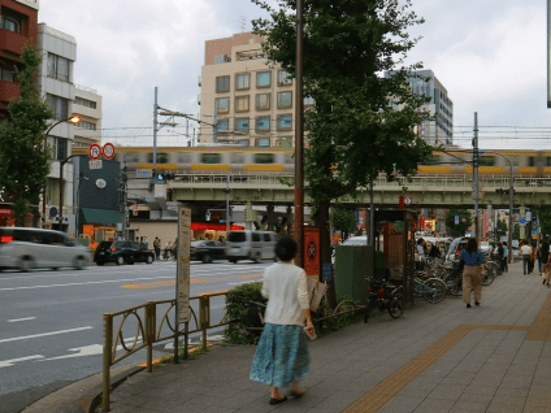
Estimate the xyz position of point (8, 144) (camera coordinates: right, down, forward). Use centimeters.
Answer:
(-1265, -294, 3453)

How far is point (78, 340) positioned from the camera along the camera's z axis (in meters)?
11.9

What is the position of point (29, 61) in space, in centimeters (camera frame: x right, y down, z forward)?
(-1201, -710, 3541)

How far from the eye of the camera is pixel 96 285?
73.9ft

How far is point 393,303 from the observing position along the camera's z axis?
14.9 meters

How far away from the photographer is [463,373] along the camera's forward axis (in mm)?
8678

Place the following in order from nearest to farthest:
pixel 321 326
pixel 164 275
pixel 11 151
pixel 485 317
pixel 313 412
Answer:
pixel 313 412
pixel 321 326
pixel 485 317
pixel 164 275
pixel 11 151

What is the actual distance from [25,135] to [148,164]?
20.1 meters

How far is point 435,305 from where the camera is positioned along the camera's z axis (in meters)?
18.2

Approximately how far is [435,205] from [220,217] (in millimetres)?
26426

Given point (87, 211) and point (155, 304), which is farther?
point (87, 211)

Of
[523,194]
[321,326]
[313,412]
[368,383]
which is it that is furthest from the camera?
[523,194]

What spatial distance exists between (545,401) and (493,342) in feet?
14.3

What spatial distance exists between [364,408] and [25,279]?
19.4 m

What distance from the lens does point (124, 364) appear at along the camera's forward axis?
9.77m

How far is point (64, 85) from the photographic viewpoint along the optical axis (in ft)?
173

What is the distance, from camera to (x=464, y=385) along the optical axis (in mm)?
7963

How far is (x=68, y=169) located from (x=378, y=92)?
44362mm

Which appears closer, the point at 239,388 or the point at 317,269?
the point at 239,388

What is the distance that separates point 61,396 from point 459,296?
51.1 ft

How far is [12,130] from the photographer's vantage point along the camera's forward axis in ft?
113

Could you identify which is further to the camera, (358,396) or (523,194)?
(523,194)

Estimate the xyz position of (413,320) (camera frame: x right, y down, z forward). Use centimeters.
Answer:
(295, 242, 1483)
